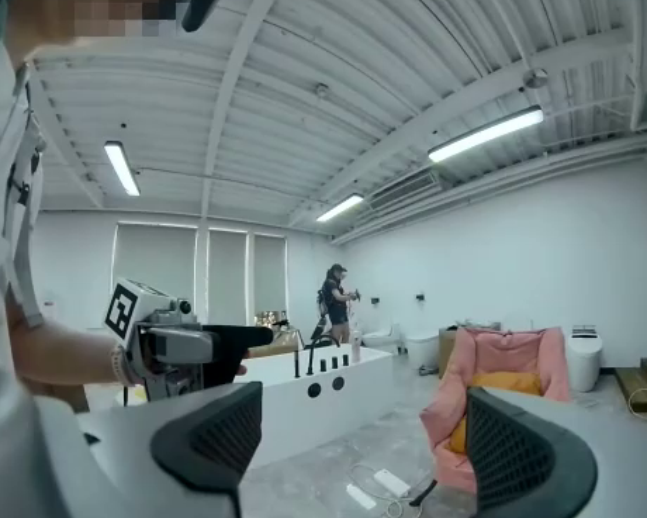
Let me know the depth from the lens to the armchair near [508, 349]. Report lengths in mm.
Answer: Looks like 831 millimetres.
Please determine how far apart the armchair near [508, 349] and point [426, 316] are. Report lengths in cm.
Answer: It comes to 251.0 centimetres.
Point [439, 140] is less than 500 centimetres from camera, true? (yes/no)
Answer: yes
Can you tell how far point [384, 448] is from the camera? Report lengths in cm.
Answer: Point [384, 448] sits about 107.7 centimetres away.
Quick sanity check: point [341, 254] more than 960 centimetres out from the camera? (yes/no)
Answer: no
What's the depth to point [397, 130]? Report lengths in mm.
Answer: It's about 2071 millimetres away.
